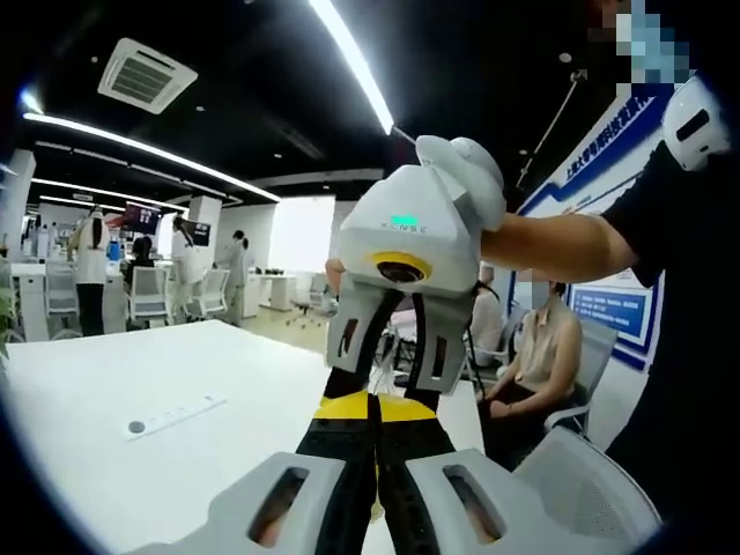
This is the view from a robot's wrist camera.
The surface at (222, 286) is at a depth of 262.8 cm.
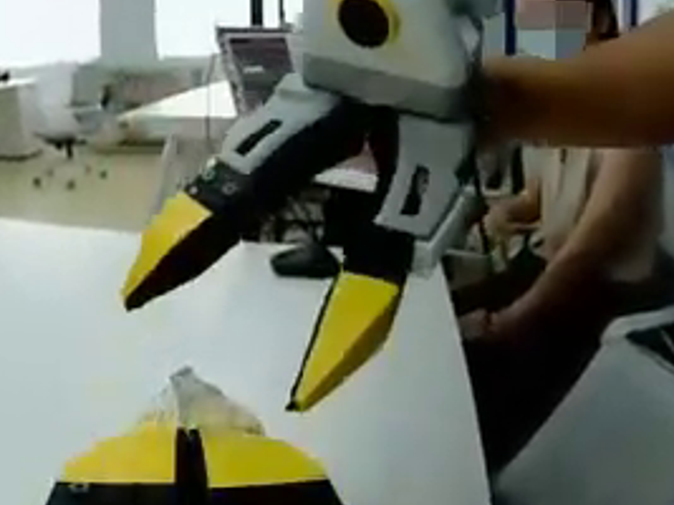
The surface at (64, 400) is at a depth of 45.0 cm.
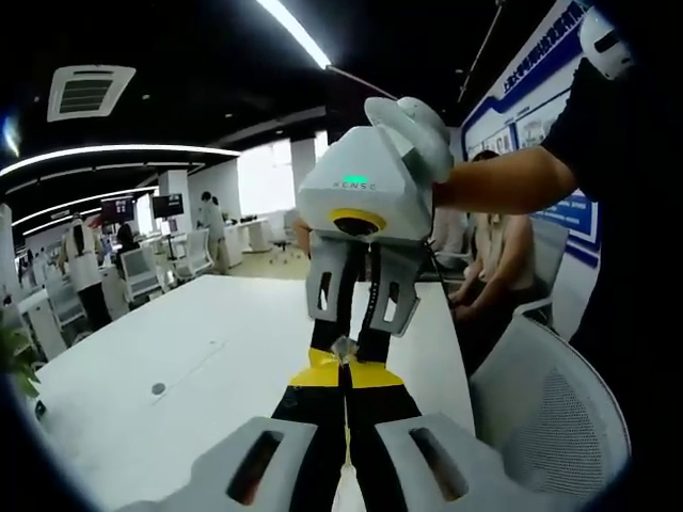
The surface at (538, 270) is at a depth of 86.8 cm.
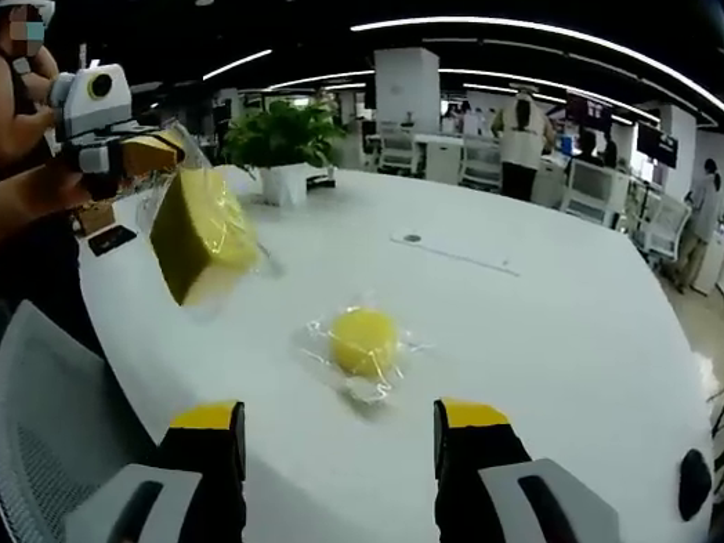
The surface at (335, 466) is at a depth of 22.0 cm.
